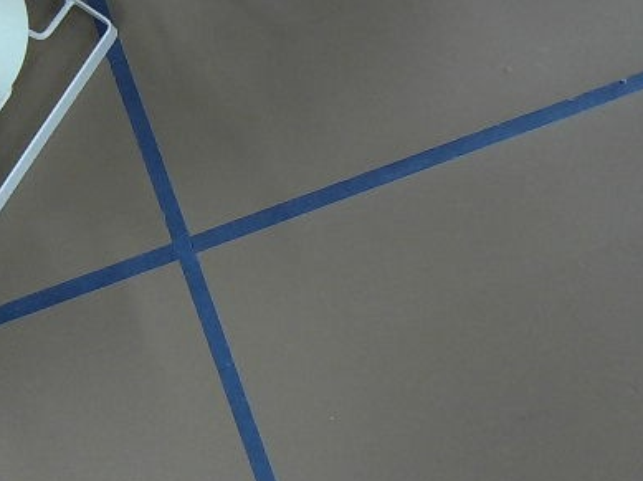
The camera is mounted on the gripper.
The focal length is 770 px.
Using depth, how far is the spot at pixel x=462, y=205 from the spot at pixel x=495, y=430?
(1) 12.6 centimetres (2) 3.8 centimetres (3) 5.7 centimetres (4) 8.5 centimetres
(1)
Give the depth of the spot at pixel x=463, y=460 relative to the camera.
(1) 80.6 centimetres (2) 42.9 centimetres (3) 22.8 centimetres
(2)
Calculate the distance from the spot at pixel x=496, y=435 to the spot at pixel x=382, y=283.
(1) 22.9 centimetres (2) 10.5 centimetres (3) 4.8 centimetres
(2)
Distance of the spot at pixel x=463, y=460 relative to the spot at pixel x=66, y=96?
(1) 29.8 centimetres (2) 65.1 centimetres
(1)
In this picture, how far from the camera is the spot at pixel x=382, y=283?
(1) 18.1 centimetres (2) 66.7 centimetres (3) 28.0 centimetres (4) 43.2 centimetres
(4)
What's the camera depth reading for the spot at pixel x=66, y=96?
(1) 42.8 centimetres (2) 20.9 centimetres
(1)
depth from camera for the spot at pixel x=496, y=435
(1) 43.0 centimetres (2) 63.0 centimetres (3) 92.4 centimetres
(1)
